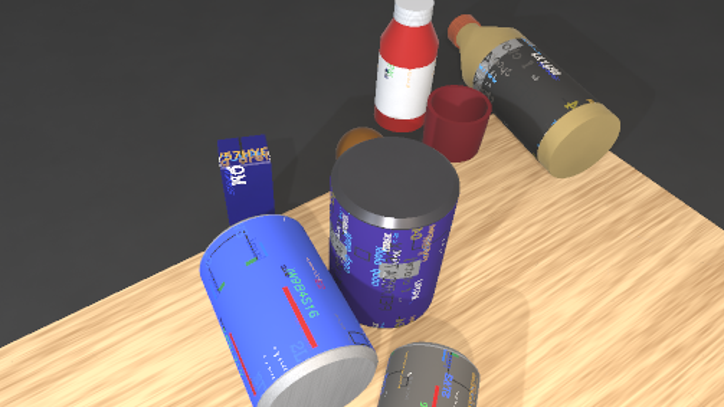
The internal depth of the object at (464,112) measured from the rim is 4.0 cm.
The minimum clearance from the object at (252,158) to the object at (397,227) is 4.4 cm.
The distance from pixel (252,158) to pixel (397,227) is 11.3 cm.
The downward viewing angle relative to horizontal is 47°.
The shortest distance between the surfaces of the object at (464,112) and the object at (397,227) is 10.3 cm.
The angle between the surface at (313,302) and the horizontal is 17°.
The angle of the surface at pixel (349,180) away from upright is 90°.
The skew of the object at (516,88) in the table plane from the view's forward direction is 28°.
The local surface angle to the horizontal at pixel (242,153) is 0°.
